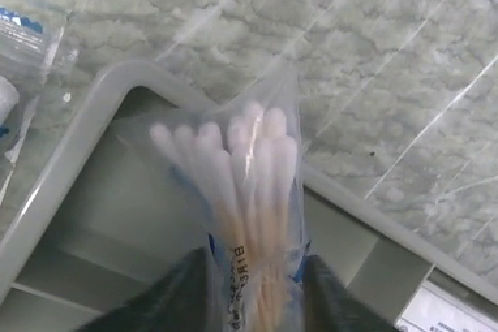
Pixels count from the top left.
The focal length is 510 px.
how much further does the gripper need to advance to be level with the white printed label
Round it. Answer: 3 cm
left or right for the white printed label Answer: right
